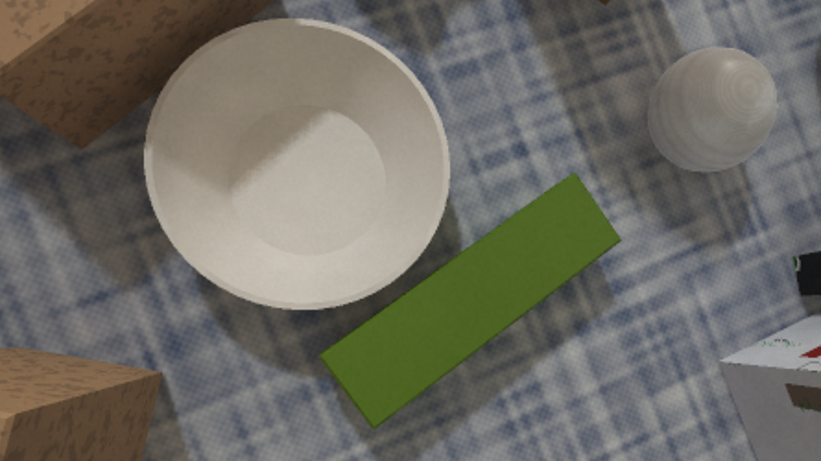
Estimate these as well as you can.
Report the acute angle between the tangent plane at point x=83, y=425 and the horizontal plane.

90°

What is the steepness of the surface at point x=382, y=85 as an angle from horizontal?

54°

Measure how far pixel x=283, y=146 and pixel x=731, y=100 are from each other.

13.7 centimetres

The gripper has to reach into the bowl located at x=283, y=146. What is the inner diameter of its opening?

7.9 centimetres

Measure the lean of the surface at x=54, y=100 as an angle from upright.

0°

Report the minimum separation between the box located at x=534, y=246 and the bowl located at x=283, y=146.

0.6 centimetres

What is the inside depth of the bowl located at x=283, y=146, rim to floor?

2.1 centimetres

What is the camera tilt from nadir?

11°

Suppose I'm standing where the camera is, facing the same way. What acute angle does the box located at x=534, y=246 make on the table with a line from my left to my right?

36°

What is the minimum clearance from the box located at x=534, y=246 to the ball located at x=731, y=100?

3.3 centimetres

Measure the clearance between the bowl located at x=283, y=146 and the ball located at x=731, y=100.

7.1 centimetres

